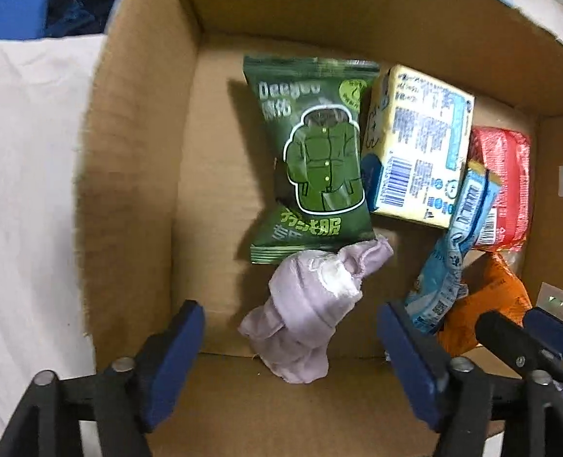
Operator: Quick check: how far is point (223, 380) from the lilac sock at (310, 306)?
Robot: 9.4 cm.
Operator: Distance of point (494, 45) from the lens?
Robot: 12.7 cm.
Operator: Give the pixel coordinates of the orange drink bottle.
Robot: Not visible.
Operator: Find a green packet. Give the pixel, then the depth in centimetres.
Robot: (312, 155), 15.4 cm
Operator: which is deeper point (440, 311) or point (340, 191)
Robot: Point (440, 311).
